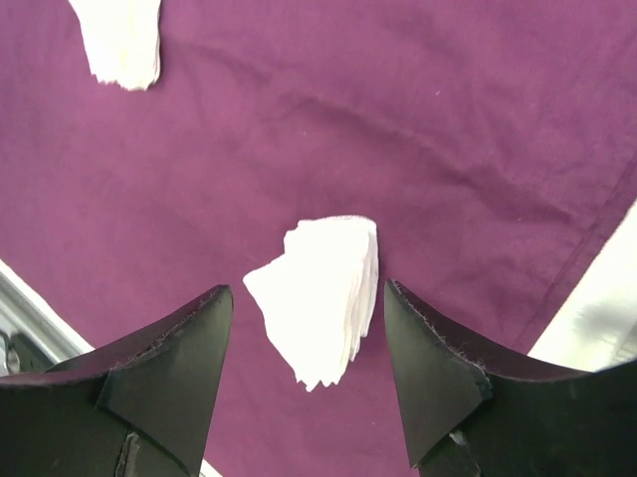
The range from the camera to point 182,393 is 3.8 inches.
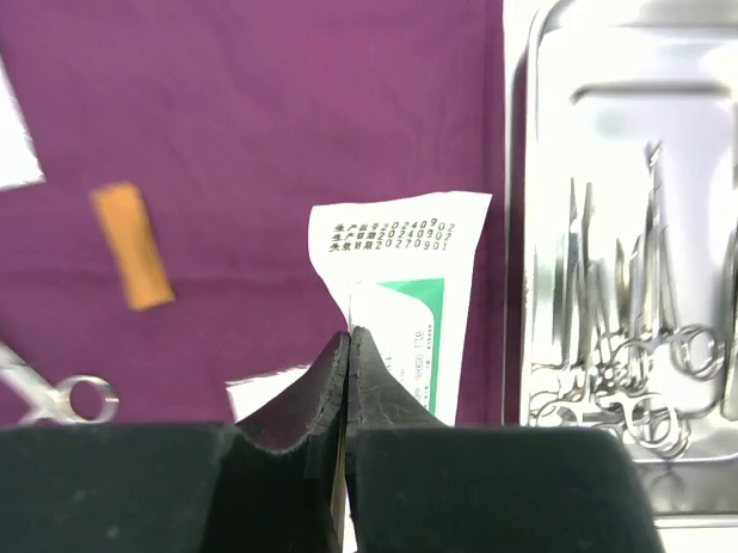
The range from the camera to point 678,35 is 9.0 inches.
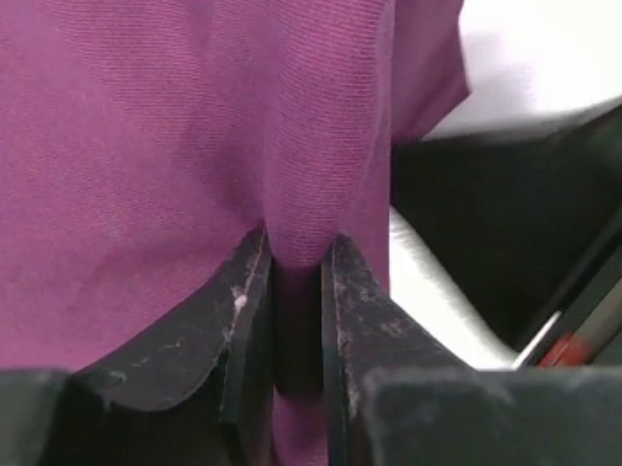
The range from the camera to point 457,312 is 11.5 inches.
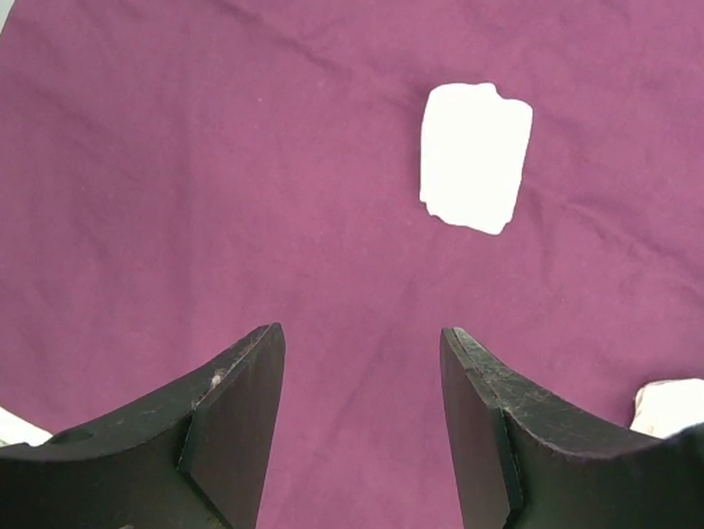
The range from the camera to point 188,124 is 12.9 inches.
